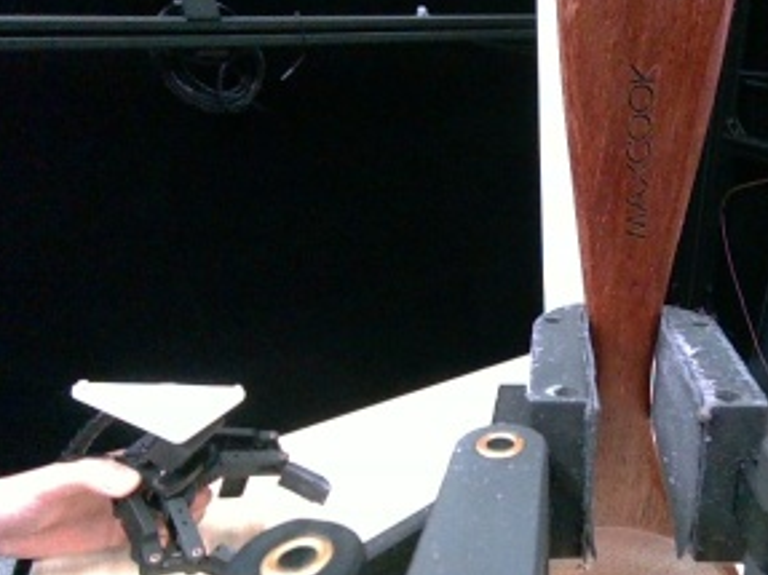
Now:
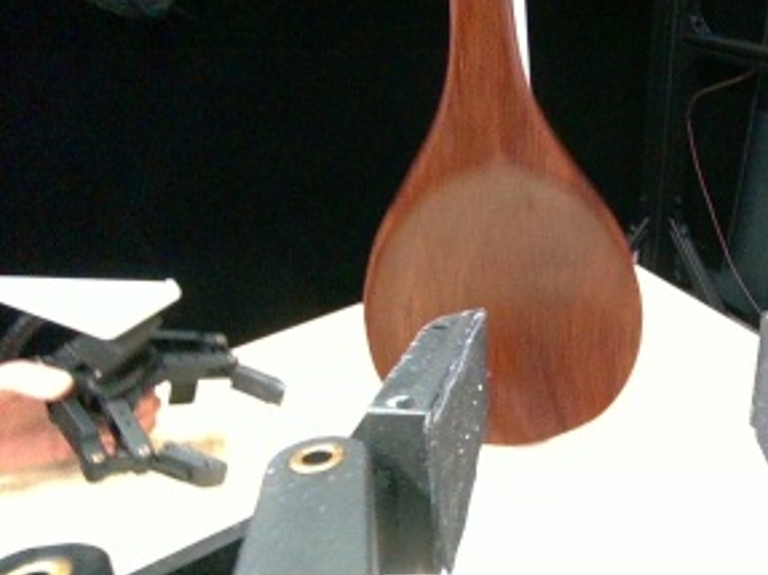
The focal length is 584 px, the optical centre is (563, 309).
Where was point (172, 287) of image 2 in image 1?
[239, 391]
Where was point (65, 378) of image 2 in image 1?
[134, 476]
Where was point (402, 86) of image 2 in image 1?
[451, 175]
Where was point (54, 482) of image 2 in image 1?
[103, 571]
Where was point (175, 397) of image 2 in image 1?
[225, 490]
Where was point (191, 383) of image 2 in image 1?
[242, 478]
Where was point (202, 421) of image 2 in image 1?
[245, 508]
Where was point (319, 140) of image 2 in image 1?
[370, 222]
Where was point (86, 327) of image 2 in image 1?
[160, 426]
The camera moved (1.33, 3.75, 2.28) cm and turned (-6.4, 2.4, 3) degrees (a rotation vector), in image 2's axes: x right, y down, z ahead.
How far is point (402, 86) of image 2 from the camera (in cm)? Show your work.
Match in image 1: (451, 175)
Lens distortion: small
Without the rotation = (451, 175) rotated by (6.4, -2.4, -3) degrees = (412, 110)
Shift in y = 110 - 86 = 24 px
Pixels from centre = 110 - 309 = -199 px
Depth = (focal length * move down - pixels from centre * move ahead) / shift = (584 * 3.75 - (-199) * 2.28) / 24 = (2190 - (-453.72)) / 24 = 2643.72 / 24 = 110.2 cm
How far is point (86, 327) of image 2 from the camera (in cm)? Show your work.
Match in image 1: (160, 426)
Lens distortion: small
Without the rotation = (160, 426) rotated by (6.4, -2.4, -3) degrees = (136, 384)
Shift in y = 384 - 327 = 57 px
Pixels from centre = 384 - 309 = 75 px
Depth = (focal length * move down - pixels from centre * move ahead) / shift = (584 * 3.75 - 75 * 2.28) / 57 = (2190 - 171) / 57 = 2019 / 57 = 35.4 cm
